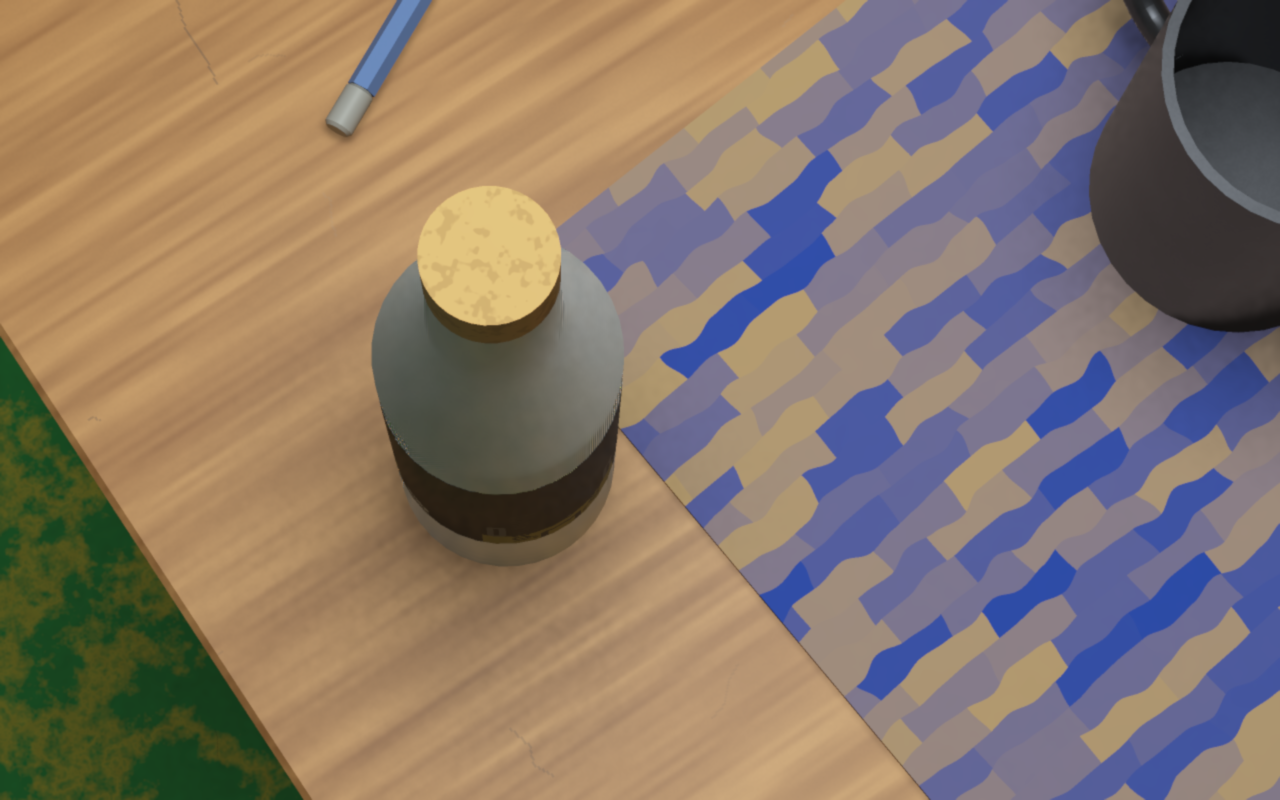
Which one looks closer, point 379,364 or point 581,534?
point 379,364

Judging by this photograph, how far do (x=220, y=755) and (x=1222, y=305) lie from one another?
1.046 meters

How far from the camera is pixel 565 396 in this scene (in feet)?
2.381

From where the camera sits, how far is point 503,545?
84.3 centimetres

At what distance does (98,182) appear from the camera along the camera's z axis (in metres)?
0.899

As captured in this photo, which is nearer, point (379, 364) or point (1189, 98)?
point (379, 364)

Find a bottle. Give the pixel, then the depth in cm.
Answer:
(500, 381), 70.6 cm

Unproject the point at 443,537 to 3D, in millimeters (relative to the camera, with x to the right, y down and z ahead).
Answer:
(-54, 37, 862)

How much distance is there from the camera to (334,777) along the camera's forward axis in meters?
0.866

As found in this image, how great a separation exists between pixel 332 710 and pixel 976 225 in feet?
0.746

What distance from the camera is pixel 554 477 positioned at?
0.762 m

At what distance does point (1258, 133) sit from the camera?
904 mm

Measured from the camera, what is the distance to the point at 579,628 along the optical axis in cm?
87.6

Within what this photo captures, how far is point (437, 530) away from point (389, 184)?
0.107m

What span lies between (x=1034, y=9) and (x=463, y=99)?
16.7 cm

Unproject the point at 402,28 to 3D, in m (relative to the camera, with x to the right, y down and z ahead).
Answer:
(-0.068, -0.106, 0.902)

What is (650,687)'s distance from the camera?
2.865 ft
